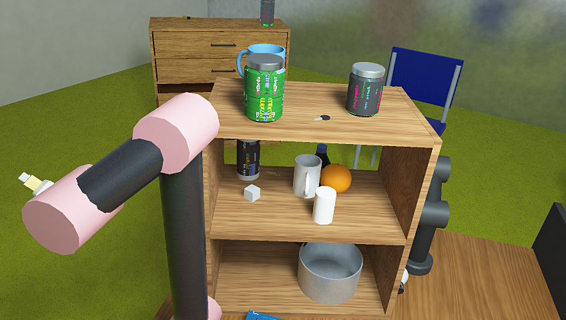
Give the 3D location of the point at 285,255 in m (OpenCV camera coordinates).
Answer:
(0.007, 0.282, 1.204)

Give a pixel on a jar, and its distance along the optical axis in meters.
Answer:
[263, 87], 0.761 meters

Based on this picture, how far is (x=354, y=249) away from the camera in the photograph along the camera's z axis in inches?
44.13

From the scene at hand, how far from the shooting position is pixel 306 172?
3.227 ft

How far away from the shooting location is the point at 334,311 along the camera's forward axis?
1039mm

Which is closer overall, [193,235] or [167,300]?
[193,235]

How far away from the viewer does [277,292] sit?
1.08 m

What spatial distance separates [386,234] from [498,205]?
6.586ft

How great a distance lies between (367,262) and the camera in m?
1.20

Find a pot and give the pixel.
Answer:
(330, 267)

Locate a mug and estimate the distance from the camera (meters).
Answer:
(306,175), 0.970 meters

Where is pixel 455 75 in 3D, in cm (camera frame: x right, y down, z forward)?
(99.9, -48.9, 235.2)

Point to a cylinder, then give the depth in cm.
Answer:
[324,205], 91.0 cm

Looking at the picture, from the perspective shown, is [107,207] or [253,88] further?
[253,88]

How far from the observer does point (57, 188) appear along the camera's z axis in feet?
1.86

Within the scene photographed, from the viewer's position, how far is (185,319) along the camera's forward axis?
31.75 inches

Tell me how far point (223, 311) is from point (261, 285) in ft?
0.42

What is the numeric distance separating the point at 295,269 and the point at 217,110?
0.55m

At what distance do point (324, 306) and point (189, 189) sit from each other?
0.58 m

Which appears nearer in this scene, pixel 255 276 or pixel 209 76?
pixel 255 276

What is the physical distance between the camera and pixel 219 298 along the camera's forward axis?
1053 millimetres
